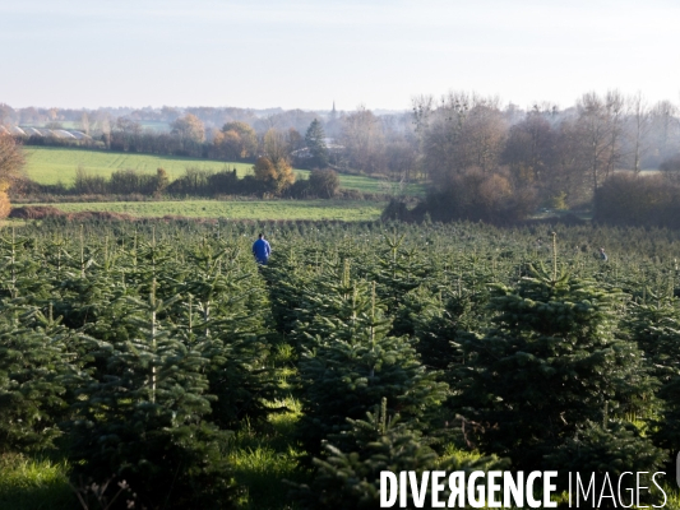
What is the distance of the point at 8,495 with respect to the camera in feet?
22.3

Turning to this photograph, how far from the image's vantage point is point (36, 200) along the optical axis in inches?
2420

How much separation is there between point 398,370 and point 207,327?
266 cm

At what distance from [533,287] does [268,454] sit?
3.75 meters

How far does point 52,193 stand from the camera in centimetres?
6365

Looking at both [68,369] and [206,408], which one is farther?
[68,369]

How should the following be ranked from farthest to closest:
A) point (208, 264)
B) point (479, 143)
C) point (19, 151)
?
point (479, 143) > point (19, 151) > point (208, 264)

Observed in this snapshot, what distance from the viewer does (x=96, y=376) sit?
941cm

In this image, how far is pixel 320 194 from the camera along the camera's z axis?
7085 cm

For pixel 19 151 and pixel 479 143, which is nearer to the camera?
pixel 19 151

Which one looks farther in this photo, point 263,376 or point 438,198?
point 438,198

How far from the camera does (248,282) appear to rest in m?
14.4

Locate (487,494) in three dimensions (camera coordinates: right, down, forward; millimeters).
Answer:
(1338, 2164, 6233)

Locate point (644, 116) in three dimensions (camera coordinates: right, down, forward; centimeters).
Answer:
(3433, -1559, 7787)

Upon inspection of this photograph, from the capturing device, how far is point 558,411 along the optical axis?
26.1 ft

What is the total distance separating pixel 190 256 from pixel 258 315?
8089mm

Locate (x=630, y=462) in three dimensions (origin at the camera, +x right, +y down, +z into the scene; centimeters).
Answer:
(290, 207, 689)

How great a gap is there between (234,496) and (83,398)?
6.48 feet

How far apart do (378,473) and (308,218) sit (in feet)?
171

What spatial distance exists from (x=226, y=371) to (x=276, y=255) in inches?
552

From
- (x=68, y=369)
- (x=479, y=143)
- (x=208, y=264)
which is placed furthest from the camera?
(x=479, y=143)

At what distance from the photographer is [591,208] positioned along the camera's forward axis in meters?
64.9

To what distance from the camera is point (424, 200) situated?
60.7m
